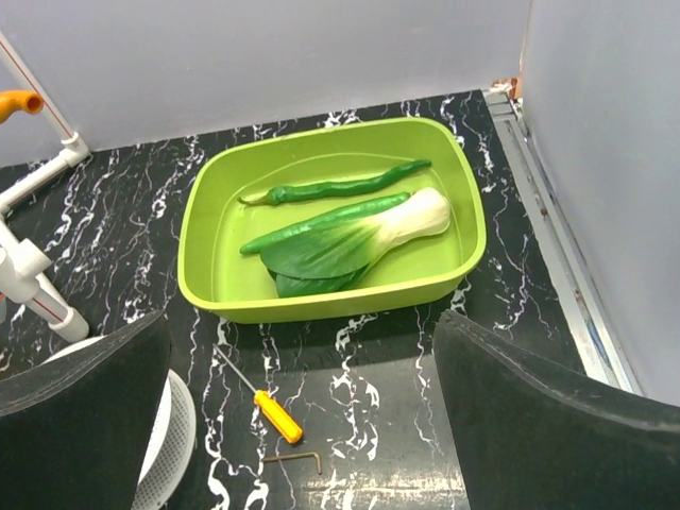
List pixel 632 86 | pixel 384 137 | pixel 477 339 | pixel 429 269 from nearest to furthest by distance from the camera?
pixel 477 339
pixel 632 86
pixel 429 269
pixel 384 137

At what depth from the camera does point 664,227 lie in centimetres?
43.2

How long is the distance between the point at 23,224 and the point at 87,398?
2.716 ft

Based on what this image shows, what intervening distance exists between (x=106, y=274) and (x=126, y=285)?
0.147 ft

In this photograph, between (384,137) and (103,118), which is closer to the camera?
(384,137)

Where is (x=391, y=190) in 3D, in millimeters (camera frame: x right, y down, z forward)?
(72, -92, 666)

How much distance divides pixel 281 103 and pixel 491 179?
1.243 feet

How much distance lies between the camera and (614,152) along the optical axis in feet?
1.637

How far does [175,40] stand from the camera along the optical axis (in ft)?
2.304

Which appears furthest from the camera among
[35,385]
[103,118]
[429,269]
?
[103,118]

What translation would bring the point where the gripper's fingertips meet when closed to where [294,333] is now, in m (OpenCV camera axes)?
(-0.042, 0.074, 0.404)

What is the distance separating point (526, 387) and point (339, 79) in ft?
2.478

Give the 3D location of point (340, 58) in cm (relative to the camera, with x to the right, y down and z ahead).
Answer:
(0.0, -31.6, 74.7)

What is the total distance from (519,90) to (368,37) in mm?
263

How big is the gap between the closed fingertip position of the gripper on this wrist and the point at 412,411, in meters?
0.369

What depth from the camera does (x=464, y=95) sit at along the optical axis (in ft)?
2.569

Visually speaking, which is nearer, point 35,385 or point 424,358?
point 35,385

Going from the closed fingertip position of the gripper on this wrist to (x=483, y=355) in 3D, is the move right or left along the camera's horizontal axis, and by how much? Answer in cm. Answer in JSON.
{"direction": "right", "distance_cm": 4.6}

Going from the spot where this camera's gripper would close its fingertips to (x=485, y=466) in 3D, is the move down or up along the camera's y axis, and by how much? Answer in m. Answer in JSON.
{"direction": "down", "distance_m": 0.028}

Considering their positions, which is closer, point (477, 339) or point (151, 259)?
point (477, 339)

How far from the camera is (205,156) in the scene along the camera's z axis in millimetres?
787

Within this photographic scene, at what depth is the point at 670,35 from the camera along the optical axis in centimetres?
39.7

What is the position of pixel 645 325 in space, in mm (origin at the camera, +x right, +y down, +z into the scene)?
(304, 71, 478)

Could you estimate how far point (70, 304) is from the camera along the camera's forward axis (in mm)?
627

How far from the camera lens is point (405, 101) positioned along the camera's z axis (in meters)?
0.799

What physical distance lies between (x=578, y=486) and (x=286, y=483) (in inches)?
17.06

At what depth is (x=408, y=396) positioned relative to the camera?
48.8cm
